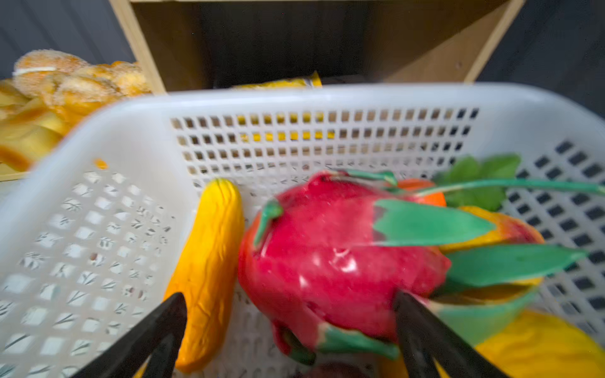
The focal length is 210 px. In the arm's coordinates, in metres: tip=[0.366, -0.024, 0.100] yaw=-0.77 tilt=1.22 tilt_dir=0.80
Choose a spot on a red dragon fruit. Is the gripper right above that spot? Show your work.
Red dragon fruit: pixel (327, 255)
Spot straight below the gripper: (289, 315)
Offset right in the image ≈ 0.018 m
Offset up in the image ≈ 0.017 m
Image right, in the arm's axes = (cos(yaw), sin(yaw)) = (cos(-0.77), sin(-0.77)) = (0.718, -0.696)
Image up, in the arm's axes = (-sin(yaw), cos(yaw)) = (0.696, 0.718)
Move = offset right · image right + offset up · image up = 0.018 · (0.718, -0.696) + 0.017 · (0.696, 0.718) = (0.025, 0.000) m
New position = tip + move = (0.366, -0.024) + (0.025, 0.000) = (0.391, -0.024) m
Distance to move = √(0.025² + 0.000²) = 0.025 m
Lined up (within 0.02 m)? 0.025 ≥ 0.02, so no
